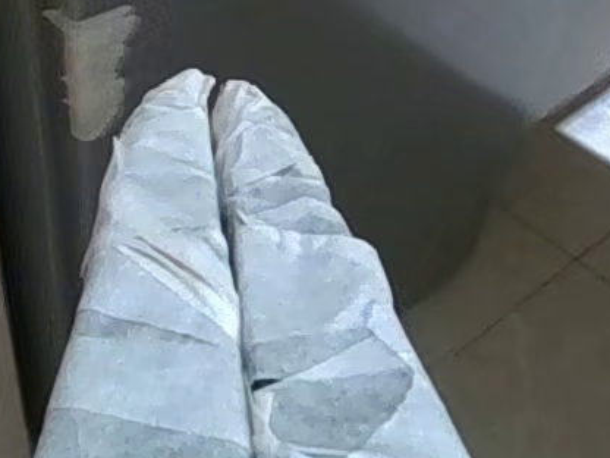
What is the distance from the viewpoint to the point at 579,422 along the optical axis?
4.033 feet

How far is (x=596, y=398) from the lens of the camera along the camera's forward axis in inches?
49.45

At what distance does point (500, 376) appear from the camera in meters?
1.265

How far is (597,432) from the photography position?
122.2cm
